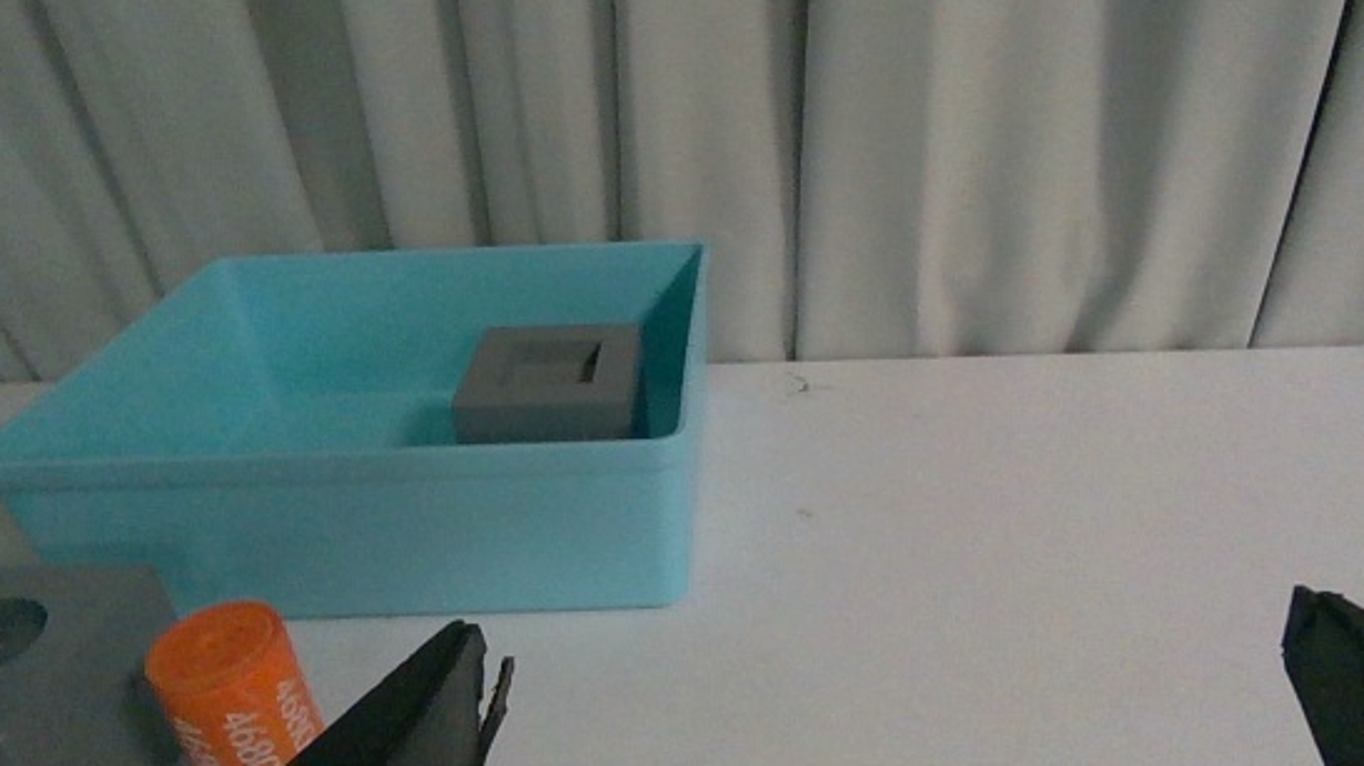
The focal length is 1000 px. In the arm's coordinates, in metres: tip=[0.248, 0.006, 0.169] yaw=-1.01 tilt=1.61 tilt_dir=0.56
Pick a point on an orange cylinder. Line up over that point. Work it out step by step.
Orange cylinder: at (230, 699)
Where the gripper would land: below the picture
Gap right in the picture ≈ -0.202 m
Gap up in the picture ≈ 0.180 m
Picture right, in the arm's axes = (cos(yaw), sin(yaw)) = (cos(-1.01), sin(-1.01)) = (0.532, -0.847)
Picture up, in the arm's axes = (-sin(yaw), cos(yaw)) = (0.847, 0.532)
Move = gap right · picture right + gap up · picture up = -0.202 · (0.532, -0.847) + 0.180 · (0.847, 0.532) = (0.045, 0.267) m
Goal = tip + move = (0.248, 0.006) + (0.045, 0.267) = (0.293, 0.273) m
Length of the move = √(0.045² + 0.267²) = 0.271 m
Already lined up (within 0.02 m)? 0.271 ≥ 0.02, so no
